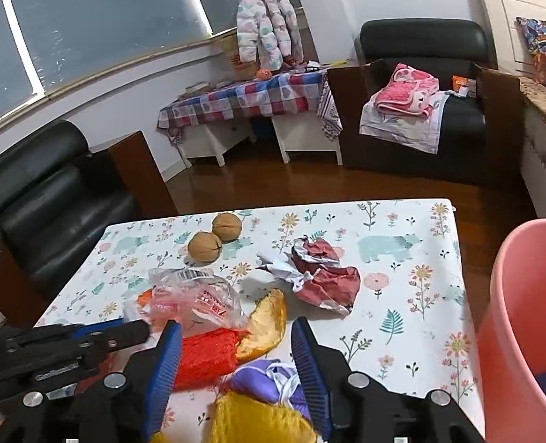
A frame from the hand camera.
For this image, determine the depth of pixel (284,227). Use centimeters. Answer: Pixel (284,227) sits about 33.6cm away.
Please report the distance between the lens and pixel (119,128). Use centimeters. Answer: Its depth is about 168.5cm.
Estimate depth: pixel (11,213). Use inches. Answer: Roughly 37.8in.
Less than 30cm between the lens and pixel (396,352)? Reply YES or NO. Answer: YES
